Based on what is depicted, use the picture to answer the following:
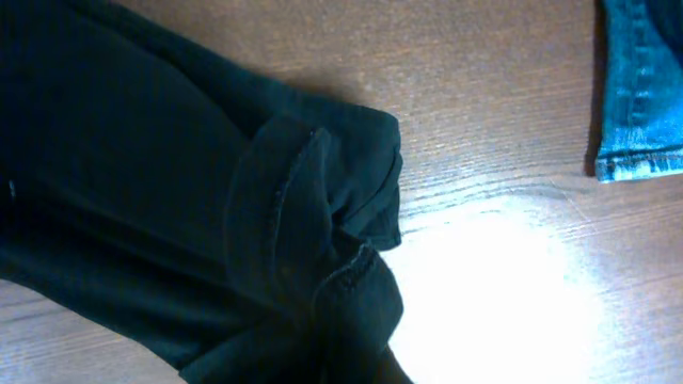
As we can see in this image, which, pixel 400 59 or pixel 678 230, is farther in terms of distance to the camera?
pixel 678 230

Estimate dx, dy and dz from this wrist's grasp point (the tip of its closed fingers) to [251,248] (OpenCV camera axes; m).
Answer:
(-0.039, -0.009, 0.061)

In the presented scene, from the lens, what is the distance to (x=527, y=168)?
212mm

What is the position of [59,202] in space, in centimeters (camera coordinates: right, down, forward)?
(-13.5, 0.5, 16.6)

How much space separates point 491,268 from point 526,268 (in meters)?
0.025

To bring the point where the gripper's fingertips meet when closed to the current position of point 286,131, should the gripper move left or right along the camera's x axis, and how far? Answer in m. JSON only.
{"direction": "left", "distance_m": 0.024}

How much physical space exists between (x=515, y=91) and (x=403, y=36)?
0.074 metres

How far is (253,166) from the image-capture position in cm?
15.9

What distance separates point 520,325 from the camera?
0.232 meters

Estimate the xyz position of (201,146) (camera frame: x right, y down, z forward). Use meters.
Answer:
(-0.065, -0.021, 0.164)

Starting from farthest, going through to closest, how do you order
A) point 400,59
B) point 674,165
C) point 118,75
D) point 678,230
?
point 678,230, point 674,165, point 400,59, point 118,75

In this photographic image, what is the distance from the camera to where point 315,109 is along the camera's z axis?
0.182m

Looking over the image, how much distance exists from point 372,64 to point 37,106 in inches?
6.42

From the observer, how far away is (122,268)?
0.171 m

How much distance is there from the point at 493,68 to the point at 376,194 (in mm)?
100

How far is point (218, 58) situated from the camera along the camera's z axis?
17.4cm

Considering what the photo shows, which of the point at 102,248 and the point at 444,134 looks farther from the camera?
the point at 444,134

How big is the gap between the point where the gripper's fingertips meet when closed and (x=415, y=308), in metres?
0.139

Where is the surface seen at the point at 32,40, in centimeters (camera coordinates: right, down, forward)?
(-14.1, -7.0, 15.8)

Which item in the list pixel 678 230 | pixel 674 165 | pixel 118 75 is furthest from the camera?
pixel 678 230

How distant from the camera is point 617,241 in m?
0.231

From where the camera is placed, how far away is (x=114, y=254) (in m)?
0.170

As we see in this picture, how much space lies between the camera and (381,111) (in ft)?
0.632

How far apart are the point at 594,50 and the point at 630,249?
135 mm

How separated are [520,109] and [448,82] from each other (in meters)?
0.048

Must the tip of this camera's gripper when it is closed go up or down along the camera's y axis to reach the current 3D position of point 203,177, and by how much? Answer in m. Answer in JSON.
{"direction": "up", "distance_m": 0.041}
